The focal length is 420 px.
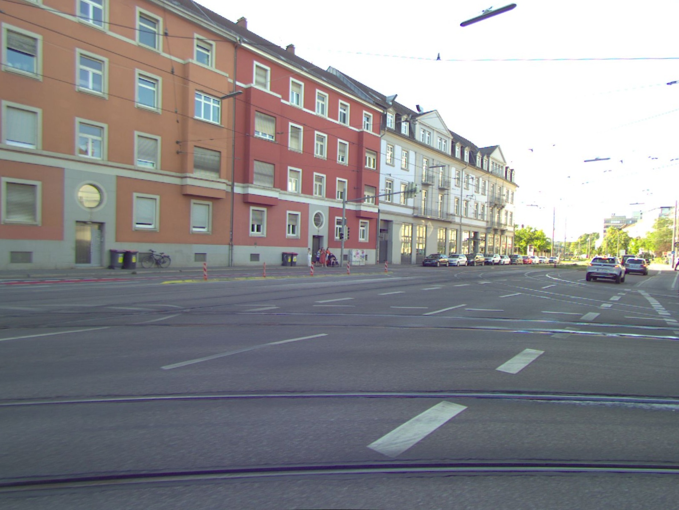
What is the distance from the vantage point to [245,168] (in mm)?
29444

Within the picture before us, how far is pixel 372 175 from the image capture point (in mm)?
41299

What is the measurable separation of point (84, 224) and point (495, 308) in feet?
70.4

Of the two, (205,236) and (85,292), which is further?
(205,236)

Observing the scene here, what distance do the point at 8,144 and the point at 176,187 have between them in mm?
8484

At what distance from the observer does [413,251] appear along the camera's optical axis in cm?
4933

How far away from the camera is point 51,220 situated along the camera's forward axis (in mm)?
20825

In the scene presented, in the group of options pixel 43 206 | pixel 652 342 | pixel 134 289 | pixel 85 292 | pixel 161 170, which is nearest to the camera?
pixel 652 342

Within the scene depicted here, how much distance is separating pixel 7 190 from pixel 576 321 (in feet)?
77.7

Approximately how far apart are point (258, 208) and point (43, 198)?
13715mm

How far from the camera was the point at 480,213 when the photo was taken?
65.8m

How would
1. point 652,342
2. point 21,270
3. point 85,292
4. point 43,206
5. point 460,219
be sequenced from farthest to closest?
point 460,219 → point 43,206 → point 21,270 → point 85,292 → point 652,342

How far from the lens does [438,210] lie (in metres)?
54.8

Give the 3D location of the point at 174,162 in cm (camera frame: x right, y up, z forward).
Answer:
(-1021, 545, 2575)

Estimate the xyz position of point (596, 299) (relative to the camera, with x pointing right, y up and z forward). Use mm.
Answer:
(8176, -1369, 13350)

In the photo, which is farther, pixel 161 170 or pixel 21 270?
pixel 161 170

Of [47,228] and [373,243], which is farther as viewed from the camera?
[373,243]

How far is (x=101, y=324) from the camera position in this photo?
23.6 ft

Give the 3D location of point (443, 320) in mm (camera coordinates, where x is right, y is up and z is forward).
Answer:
(2175, -1321, 8773)

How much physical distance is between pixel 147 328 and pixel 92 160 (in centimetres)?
1921

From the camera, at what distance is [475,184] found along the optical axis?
6368 centimetres

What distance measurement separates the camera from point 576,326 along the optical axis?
8537 millimetres

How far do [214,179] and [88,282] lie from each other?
45.5ft
